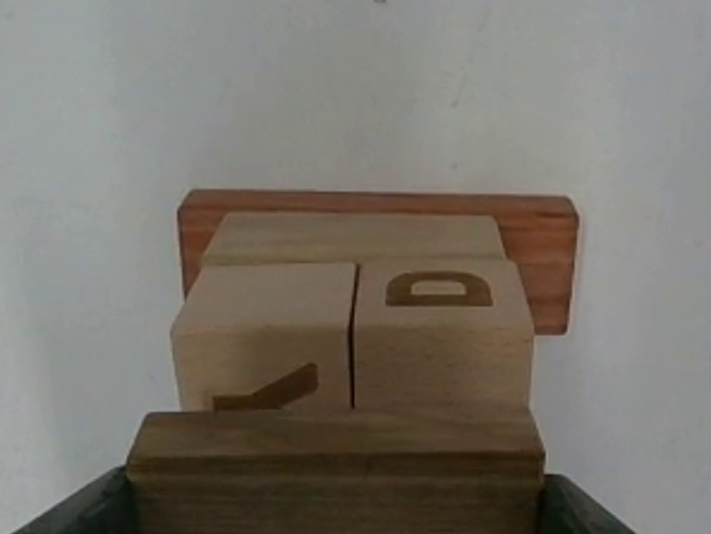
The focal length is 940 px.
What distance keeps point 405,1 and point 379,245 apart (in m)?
0.056

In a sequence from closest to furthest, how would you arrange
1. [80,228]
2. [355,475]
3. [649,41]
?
[355,475] < [649,41] < [80,228]

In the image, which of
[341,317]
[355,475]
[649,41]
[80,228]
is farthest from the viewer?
[80,228]

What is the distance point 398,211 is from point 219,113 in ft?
0.152

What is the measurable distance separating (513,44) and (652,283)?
2.63 inches

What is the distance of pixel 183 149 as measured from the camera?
0.727ft

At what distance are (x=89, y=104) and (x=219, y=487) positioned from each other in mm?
116

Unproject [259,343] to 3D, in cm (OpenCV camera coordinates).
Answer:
(-1.6, 1.3, 15.6)

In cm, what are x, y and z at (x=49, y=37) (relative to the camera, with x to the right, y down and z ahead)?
(-6.7, -5.0, 21.4)

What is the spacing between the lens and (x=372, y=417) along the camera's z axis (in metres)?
0.143

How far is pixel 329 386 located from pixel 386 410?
0.051ft

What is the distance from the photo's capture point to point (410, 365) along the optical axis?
0.155 m

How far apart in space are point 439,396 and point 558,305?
7.1cm

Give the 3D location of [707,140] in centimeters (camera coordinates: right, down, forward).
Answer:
(7.9, -2.8, 21.5)

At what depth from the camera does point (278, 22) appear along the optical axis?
21.0cm

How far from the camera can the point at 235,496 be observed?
0.134m

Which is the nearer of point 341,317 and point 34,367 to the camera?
point 341,317

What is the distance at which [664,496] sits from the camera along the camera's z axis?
0.250 m

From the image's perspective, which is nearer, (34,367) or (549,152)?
(549,152)

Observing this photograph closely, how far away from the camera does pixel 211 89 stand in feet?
0.710

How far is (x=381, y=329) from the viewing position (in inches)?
6.06

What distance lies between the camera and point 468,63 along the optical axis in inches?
8.32

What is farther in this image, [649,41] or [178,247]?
[178,247]
